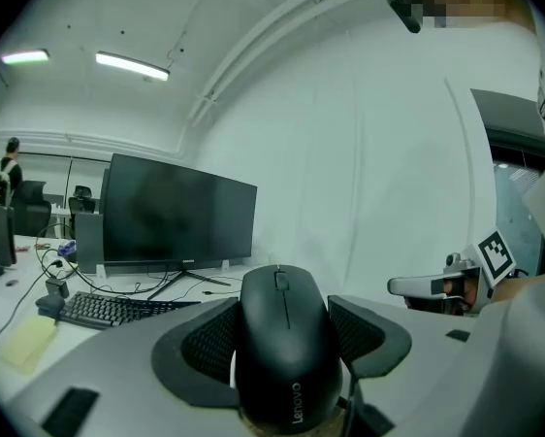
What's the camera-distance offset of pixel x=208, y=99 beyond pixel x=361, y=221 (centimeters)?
125.4 centimeters.

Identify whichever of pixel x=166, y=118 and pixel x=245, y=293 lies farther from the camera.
Pixel x=166, y=118.

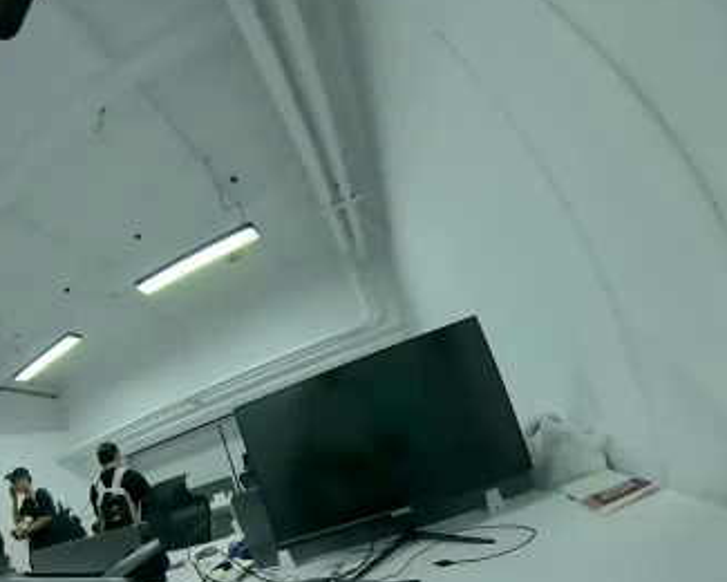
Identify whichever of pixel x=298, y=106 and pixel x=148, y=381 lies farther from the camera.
Pixel x=148, y=381.

